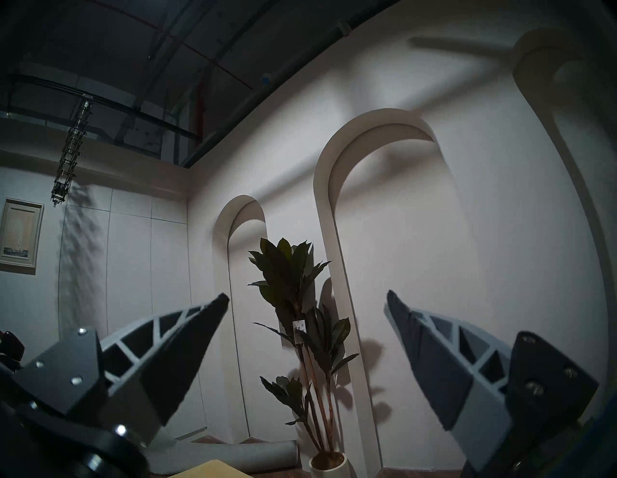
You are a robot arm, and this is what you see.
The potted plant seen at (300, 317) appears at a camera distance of 53.4 inches.
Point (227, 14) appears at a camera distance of 95.1 inches.
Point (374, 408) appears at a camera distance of 52.4 inches.
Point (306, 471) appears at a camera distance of 51.5 inches.
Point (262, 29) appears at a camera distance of 105.2 inches.
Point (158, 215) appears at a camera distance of 92.9 inches.
